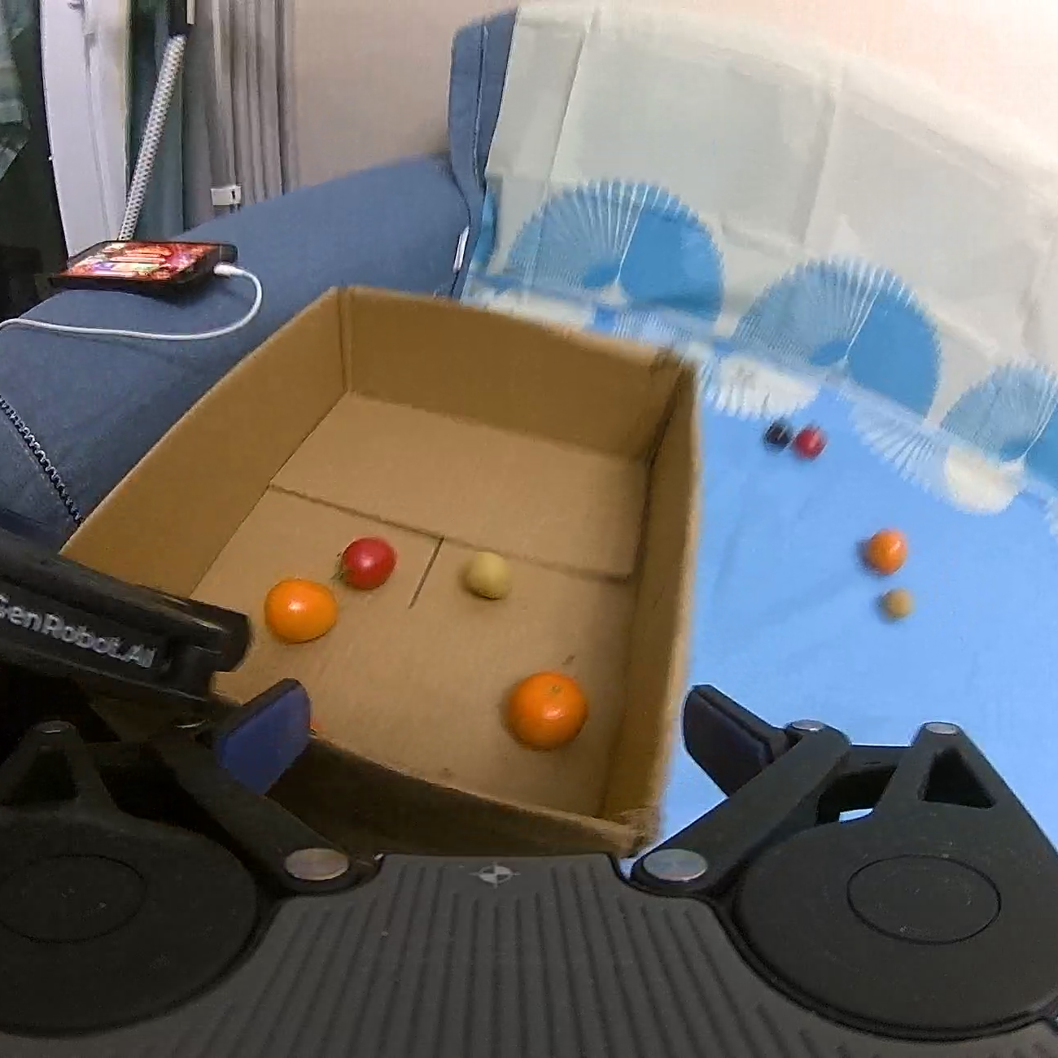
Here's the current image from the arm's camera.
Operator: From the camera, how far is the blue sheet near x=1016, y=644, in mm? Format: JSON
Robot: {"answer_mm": 403}
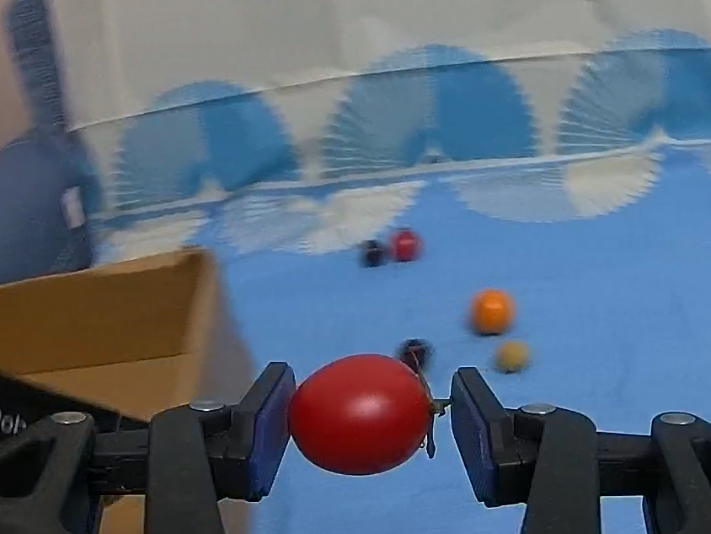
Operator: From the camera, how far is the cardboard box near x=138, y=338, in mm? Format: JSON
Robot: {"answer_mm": 540}
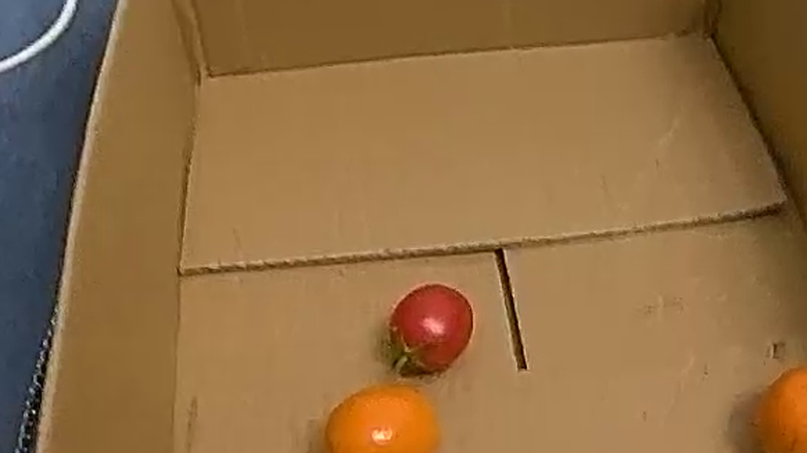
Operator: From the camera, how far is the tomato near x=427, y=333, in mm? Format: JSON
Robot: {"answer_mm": 383}
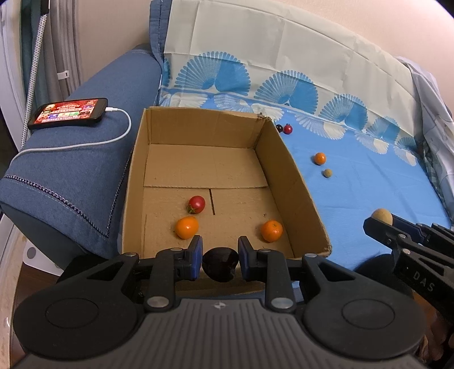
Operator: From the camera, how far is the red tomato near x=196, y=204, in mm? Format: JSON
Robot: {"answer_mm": 377}
